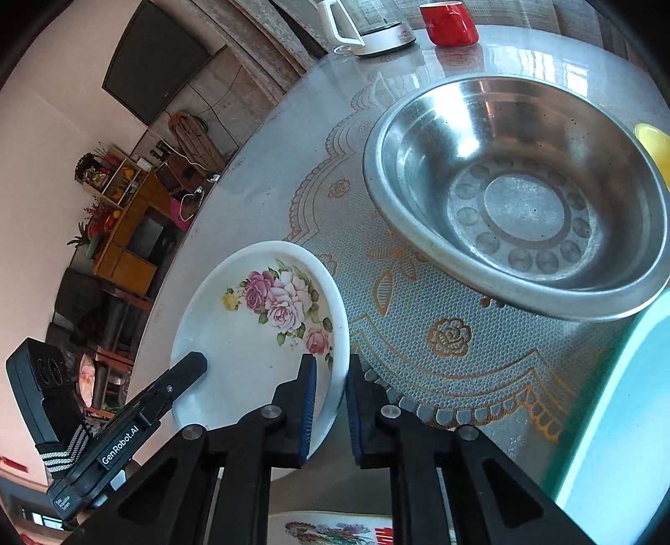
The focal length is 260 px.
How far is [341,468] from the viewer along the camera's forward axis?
0.112 m

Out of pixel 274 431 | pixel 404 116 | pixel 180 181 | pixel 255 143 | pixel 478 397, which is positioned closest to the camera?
pixel 274 431

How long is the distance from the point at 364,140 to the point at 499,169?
5.07 inches

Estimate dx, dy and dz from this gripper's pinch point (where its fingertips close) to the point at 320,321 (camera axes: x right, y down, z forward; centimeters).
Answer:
(-0.6, -2.1, 1.4)

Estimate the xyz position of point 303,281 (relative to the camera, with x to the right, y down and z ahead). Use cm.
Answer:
(-1.6, -0.7, 15.7)

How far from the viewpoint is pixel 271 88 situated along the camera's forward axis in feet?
2.808

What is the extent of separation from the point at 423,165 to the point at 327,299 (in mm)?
95

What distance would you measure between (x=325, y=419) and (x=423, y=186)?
0.131m

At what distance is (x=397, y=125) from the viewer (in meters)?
0.122

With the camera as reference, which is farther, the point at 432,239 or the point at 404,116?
the point at 404,116

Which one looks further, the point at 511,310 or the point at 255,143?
the point at 255,143

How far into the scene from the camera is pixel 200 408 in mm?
161

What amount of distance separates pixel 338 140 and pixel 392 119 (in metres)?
0.126

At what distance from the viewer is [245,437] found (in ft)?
0.209

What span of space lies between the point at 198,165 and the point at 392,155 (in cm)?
189.3

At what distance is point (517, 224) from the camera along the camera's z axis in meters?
0.115

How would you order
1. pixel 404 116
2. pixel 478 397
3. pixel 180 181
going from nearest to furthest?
pixel 478 397 < pixel 404 116 < pixel 180 181

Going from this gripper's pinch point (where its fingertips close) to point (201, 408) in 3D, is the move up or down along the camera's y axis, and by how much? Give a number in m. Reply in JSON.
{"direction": "down", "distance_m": 0.049}

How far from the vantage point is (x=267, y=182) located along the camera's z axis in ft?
0.856

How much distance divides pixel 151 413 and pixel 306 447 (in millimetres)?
115

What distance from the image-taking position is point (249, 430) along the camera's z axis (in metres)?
0.067

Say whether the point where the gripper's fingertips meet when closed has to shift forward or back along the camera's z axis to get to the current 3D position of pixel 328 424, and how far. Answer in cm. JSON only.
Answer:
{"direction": "back", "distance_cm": 2.5}

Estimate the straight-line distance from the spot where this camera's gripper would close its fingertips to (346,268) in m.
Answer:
0.062

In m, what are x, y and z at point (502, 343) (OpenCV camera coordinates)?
(0.082, 0.024, 0.100)

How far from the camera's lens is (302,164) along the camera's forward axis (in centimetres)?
24.1

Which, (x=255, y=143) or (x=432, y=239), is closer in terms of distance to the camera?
(x=432, y=239)

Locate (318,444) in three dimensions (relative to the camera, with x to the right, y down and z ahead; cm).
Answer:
(-0.5, 6.9, 10.3)
